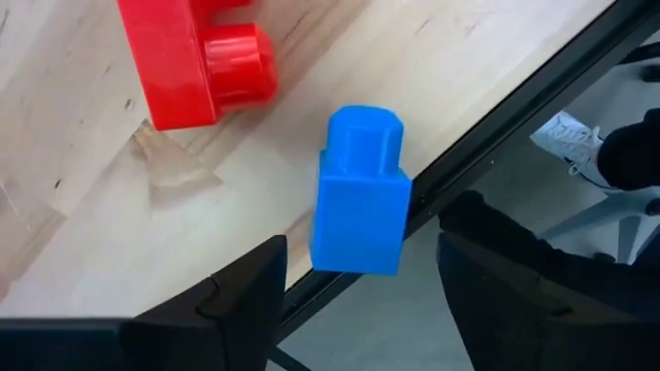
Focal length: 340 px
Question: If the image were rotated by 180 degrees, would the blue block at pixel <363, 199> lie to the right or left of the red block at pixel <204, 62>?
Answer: Left.

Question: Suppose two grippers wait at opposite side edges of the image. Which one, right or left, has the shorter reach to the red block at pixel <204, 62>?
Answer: Left.

